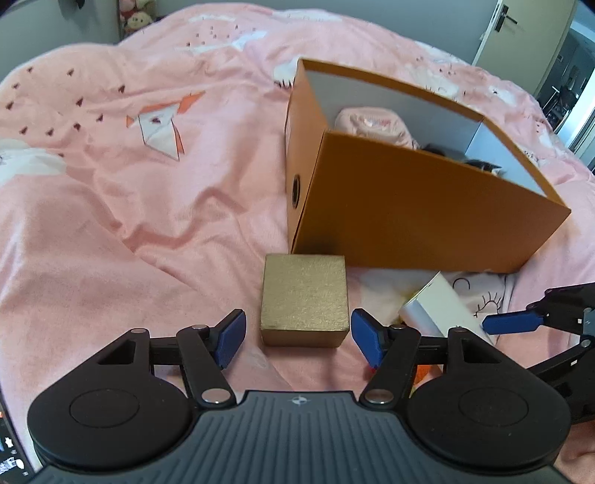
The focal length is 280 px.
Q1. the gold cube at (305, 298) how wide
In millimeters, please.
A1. 59

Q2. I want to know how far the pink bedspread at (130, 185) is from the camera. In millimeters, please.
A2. 228

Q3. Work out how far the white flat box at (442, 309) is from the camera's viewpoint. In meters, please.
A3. 0.198

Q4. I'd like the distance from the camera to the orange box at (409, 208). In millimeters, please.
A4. 186

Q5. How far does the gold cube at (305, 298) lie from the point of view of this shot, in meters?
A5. 0.188

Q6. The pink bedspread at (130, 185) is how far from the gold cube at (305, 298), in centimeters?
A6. 19.6

